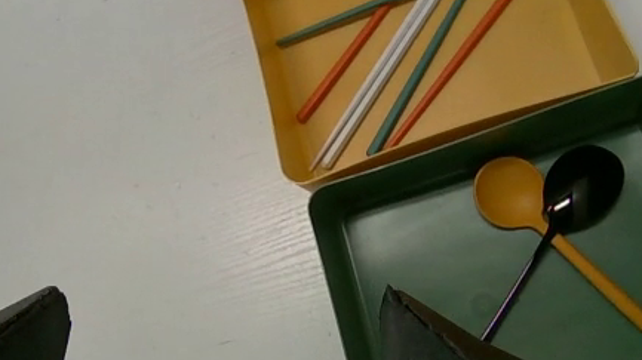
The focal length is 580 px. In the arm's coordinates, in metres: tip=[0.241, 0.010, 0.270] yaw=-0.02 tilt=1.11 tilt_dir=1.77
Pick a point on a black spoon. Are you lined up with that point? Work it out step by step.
Black spoon: pixel (584, 178)
Spot straight below the gripper: (401, 325)
Gap right in the image ≈ 0.112 m
Gap up in the image ≈ 0.084 m
Image right, in the arm's axes = (cos(yaw), sin(yaw)) = (cos(-0.02), sin(-0.02)) = (1.000, -0.020)
Image up, in the arm's axes = (-sin(yaw), cos(yaw)) = (0.020, 1.000)
Move = gap right × image right + gap up × image up = 0.112 × (1.000, -0.020) + 0.084 × (0.020, 1.000) = (0.114, 0.082) m
Goal = tip + move = (0.241, 0.010) + (0.114, 0.082) = (0.355, 0.092) m
Length of the move = √(0.114² + 0.082²) = 0.140 m
Lined up (within 0.02 m)? 0.140 ≥ 0.02, so no
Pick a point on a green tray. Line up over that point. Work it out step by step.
Green tray: pixel (401, 225)
Spot straight below the gripper: (401, 325)
Gap right in the image ≈ 0.003 m
Gap up in the image ≈ 0.066 m
Image right, in the arm's axes = (cos(yaw), sin(yaw)) = (cos(-0.02), sin(-0.02)) = (1.000, -0.020)
Image up, in the arm's axes = (-sin(yaw), cos(yaw)) = (0.020, 1.000)
Move = gap right × image right + gap up × image up = 0.003 × (1.000, -0.020) + 0.066 × (0.020, 1.000) = (0.004, 0.066) m
Goal = tip + move = (0.241, 0.010) + (0.004, 0.066) = (0.245, 0.076) m
Length of the move = √(0.004² + 0.066²) = 0.066 m
Already lined up (within 0.02 m)? 0.066 ≥ 0.02, so no
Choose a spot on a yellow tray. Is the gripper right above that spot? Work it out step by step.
Yellow tray: pixel (555, 48)
Spot straight below the gripper: (401, 325)
Gap right in the image ≈ 0.105 m
Gap up in the image ≈ 0.172 m
Image right, in the arm's axes = (cos(yaw), sin(yaw)) = (cos(-0.02), sin(-0.02)) = (1.000, -0.020)
Image up, in the arm's axes = (-sin(yaw), cos(yaw)) = (0.020, 1.000)
Move = gap right × image right + gap up × image up = 0.105 × (1.000, -0.020) + 0.172 × (0.020, 1.000) = (0.108, 0.170) m
Goal = tip + move = (0.241, 0.010) + (0.108, 0.170) = (0.349, 0.180) m
Length of the move = √(0.108² + 0.170²) = 0.201 m
Lined up (within 0.02 m)? 0.201 ≥ 0.02, so no
